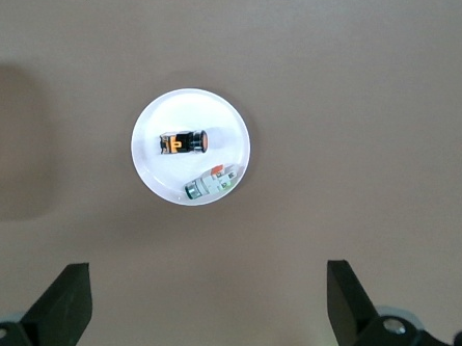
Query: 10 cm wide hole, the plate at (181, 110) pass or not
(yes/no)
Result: No
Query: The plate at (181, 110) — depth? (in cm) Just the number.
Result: 62.7
